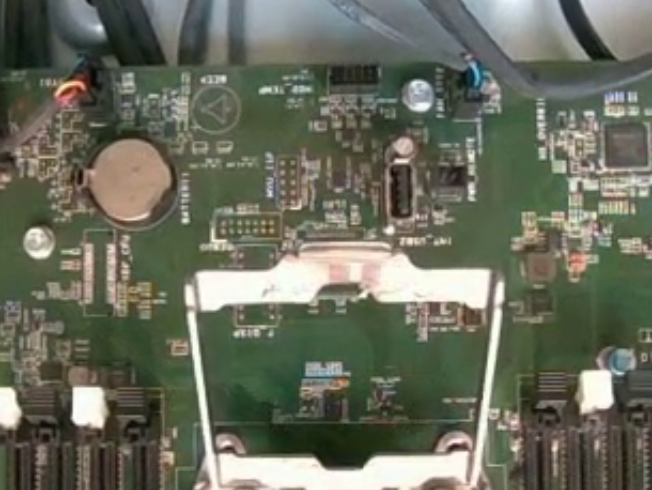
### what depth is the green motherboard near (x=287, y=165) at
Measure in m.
Estimated at 0.213 m.

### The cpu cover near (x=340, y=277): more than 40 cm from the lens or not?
no

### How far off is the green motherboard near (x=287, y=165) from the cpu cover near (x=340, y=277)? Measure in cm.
Approximately 3.2 cm.

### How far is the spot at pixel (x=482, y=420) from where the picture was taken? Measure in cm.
The depth is 20.0 cm.

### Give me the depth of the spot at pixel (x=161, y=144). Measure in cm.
It's about 21.3 cm away.

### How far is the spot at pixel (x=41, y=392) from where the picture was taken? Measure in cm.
That's 19.2 cm.

